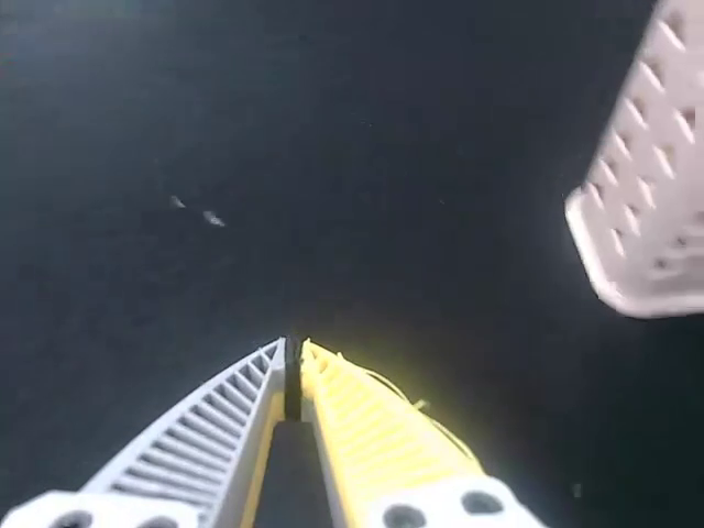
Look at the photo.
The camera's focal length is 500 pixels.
[request] For this image, determine the depth of the spot at pixel [558, 222]. Roughly is fine.
[reply] about 24 cm
[request] Determine the additional camera distance of the spot at pixel [124, 17] over the spot at pixel [223, 65]. Roughly is fine.
[reply] about 6 cm
[request] If you measured from the camera, would the spot at pixel [451, 404] or the spot at pixel [411, 263] be closer?
[reply] the spot at pixel [451, 404]
[request] When you look at this photo, can you tell me which of the two, the spot at pixel [606, 43] or the spot at pixel [45, 349], is positioned farther away from the camera that took it?
[reply] the spot at pixel [606, 43]
